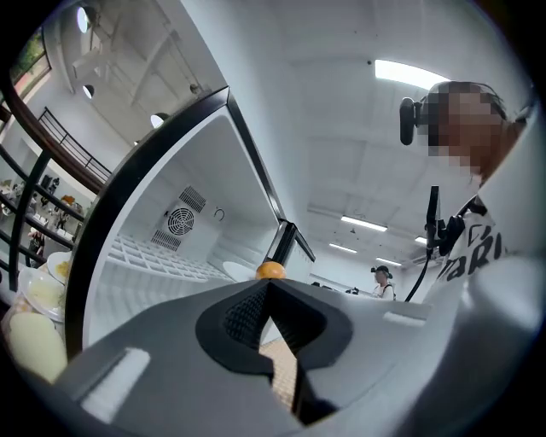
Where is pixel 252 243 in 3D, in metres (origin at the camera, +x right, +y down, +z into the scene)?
(-0.065, 0.087, 0.421)

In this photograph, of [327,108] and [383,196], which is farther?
[383,196]

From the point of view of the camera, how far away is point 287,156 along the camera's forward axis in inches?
86.22

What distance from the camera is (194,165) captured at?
26.1 centimetres

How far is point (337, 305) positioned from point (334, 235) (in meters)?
6.152

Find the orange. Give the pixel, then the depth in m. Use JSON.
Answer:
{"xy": [270, 271], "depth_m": 0.277}

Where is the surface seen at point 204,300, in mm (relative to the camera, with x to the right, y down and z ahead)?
(-43, 52, 67)

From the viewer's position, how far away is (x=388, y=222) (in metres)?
3.409

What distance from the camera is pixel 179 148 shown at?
0.107 meters

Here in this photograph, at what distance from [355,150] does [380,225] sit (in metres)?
2.091

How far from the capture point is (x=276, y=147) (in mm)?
1800

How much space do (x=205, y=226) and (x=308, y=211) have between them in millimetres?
4820

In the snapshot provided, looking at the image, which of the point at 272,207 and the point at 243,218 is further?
the point at 243,218

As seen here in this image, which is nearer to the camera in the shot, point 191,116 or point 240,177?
point 191,116

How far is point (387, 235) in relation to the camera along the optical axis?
384.1 cm

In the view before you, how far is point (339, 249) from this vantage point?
6.131 m

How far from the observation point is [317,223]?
528.6 cm

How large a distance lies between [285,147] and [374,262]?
6.939 metres
